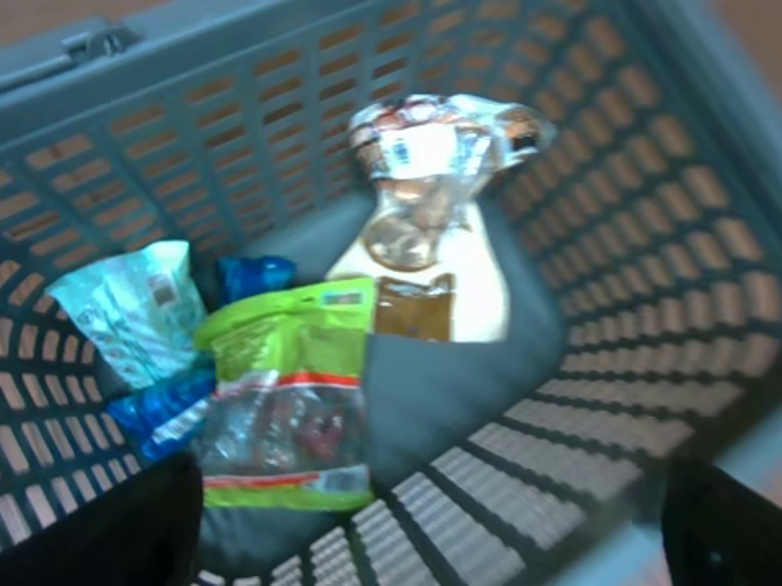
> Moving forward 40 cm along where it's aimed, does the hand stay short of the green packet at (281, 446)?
No.
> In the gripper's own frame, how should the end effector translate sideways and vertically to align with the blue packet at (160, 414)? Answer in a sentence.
The sideways and vertical offset from the gripper's axis to the blue packet at (160, 414) is 20.2 cm left and 18.7 cm down.
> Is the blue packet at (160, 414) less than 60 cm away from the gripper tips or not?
Yes.
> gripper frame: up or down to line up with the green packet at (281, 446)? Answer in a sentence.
To aim directly at the green packet at (281, 446), the end effector must shift, in its own frame, down.
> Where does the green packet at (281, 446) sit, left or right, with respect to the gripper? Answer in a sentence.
To grasp the green packet at (281, 446), the jaws have to slide left.
